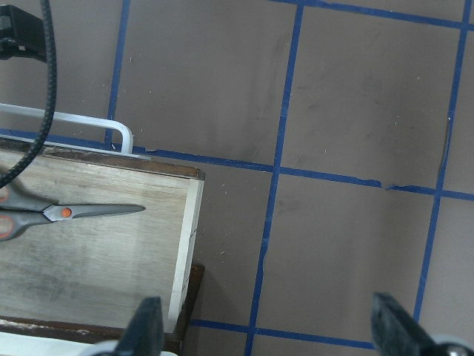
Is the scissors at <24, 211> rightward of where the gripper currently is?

No.

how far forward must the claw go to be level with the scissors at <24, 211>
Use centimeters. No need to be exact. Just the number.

20

